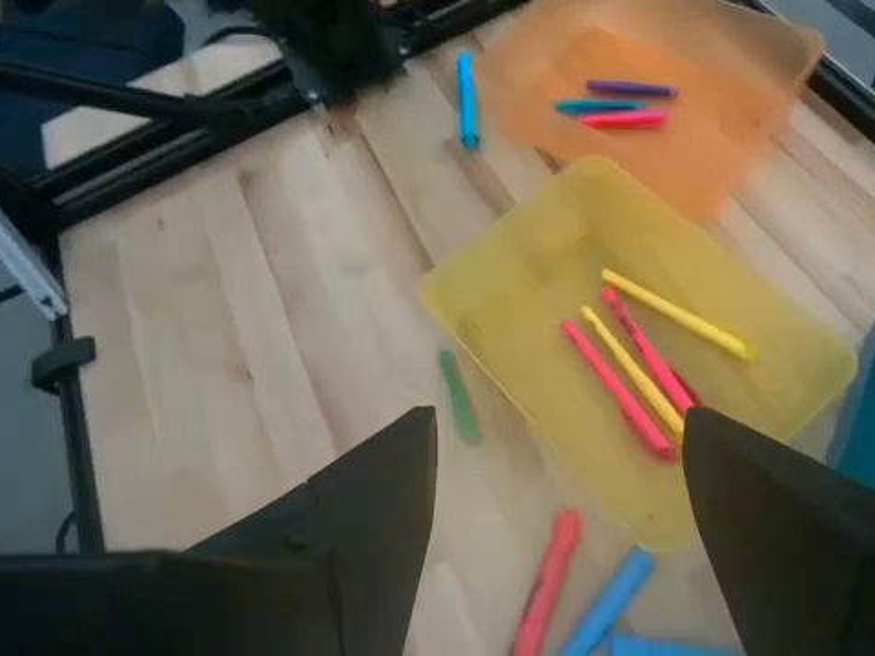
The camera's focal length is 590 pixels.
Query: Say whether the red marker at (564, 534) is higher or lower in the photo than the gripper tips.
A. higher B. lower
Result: B
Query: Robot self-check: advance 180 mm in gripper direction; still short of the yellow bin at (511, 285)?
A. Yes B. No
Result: A
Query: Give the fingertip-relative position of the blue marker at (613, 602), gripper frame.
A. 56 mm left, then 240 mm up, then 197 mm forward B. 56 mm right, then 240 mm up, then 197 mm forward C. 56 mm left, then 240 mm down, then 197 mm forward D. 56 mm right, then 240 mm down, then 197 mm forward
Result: D
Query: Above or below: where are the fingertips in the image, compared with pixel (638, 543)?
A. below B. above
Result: B
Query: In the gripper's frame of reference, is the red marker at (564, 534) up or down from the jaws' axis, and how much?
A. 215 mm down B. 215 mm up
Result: A
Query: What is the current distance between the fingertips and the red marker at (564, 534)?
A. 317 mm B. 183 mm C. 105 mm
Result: A
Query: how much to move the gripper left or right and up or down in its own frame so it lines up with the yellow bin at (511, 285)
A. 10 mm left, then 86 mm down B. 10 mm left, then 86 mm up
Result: A
